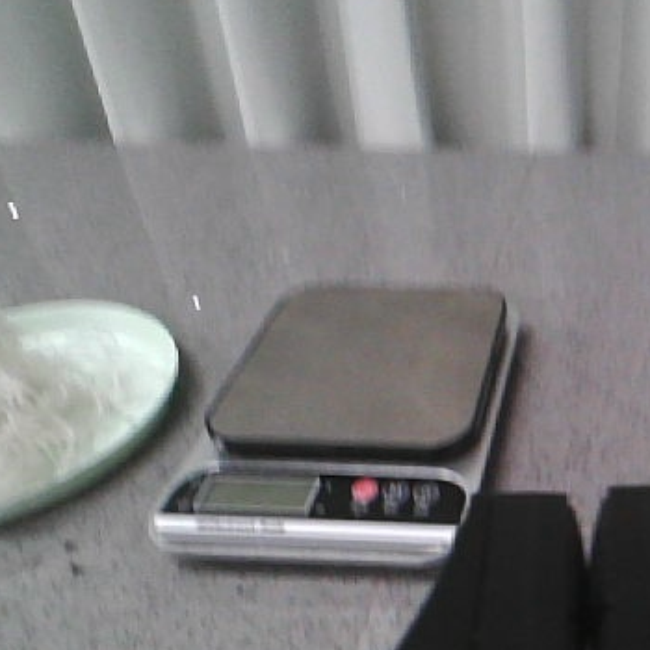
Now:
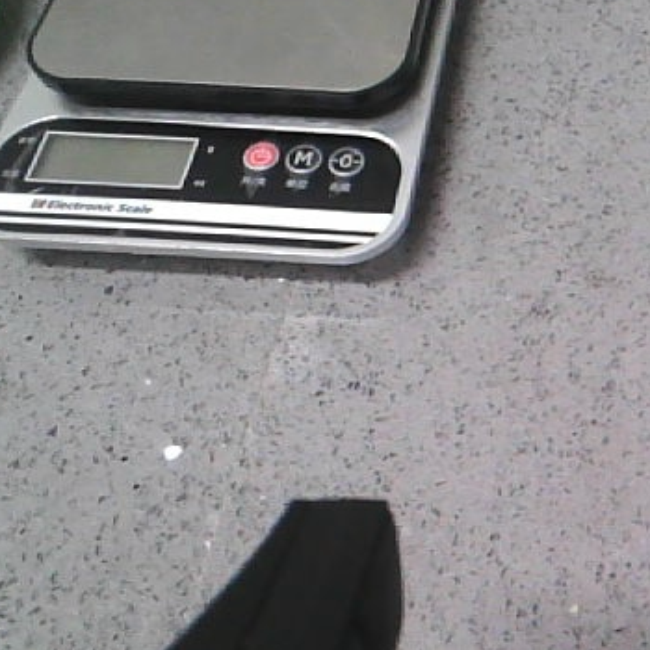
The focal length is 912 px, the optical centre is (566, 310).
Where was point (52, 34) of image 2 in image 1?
[224, 409]
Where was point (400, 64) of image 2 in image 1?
[467, 426]
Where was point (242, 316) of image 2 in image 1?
[340, 607]
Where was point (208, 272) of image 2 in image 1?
[316, 575]
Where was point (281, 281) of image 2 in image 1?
[370, 581]
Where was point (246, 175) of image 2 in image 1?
[353, 501]
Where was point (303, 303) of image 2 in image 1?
[386, 598]
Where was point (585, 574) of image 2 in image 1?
out of view
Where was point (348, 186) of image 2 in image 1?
[426, 510]
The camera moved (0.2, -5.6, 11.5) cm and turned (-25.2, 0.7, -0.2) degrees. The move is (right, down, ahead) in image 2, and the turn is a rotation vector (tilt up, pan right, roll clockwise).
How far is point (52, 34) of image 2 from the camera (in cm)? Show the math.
Same point in image 1: (224, 409)
Lens distortion: too large to triangulate
Depth by eye: about 32.4 cm
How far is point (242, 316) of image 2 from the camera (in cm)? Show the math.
Same point in image 1: (340, 607)
Lens distortion: small
Without the rotation = (340, 607) rotated by (25.2, -0.7, 0.2) degrees = (337, 195)
Shift in y = 195 - 316 = -121 px
Pixels from centre = 195 - 310 = -115 px
Depth = (focal length * move down - pixels from centre * move ahead) / shift = (912 * (-5.6) - (-115) * 11.5) / (-121) = (-5107.2 - (-1322.5)) / (-121) = -3784.7 / (-121) = 31.3 cm
